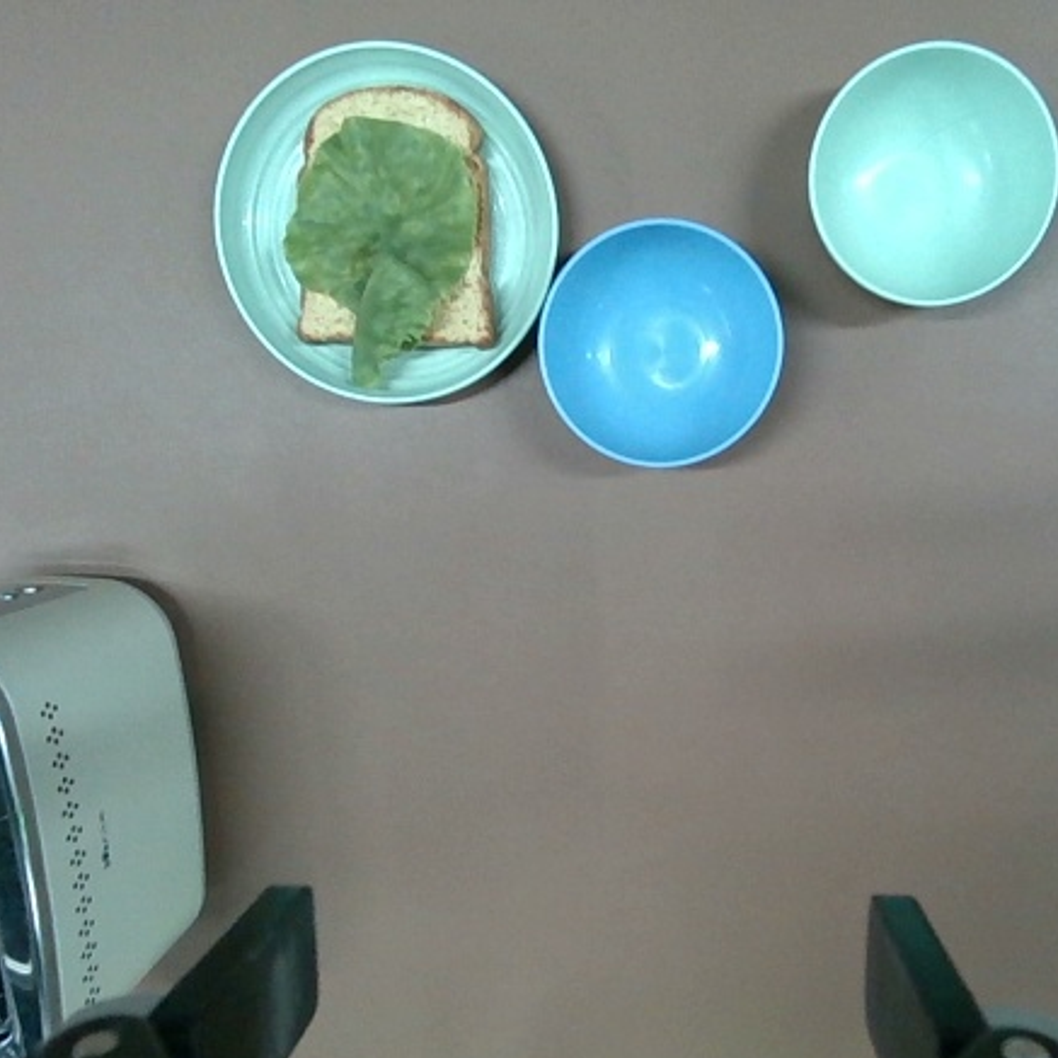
which direction does the green bowl located at (x=938, y=168) need to be dragged to reach the blue bowl located at (x=662, y=325), right or left? -> Left
Does the blue bowl located at (x=662, y=325) measure less than 8.5 inches in width? -> Yes
With the green bowl located at (x=938, y=168) as the goal, is the required motion of the lettuce leaf to the left or to the right in the image? -> Right
